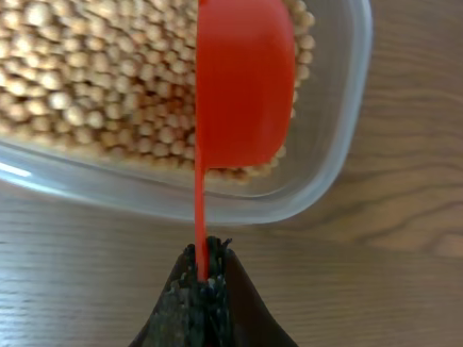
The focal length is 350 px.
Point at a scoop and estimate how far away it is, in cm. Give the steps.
Position in the image: (245, 30)
Edge pixels: (196, 131), (286, 133)
Span in pixels = √((286 - 196)² + (133 - 131)²) = 90 px
Actual span ≈ 2.9 cm
Depth = focal length · actual span / span in pixels = 350 · 2.9 / 90 = 11.3 cm
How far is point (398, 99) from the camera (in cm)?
25.1
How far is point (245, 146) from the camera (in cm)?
10.9
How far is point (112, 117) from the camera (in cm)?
13.6
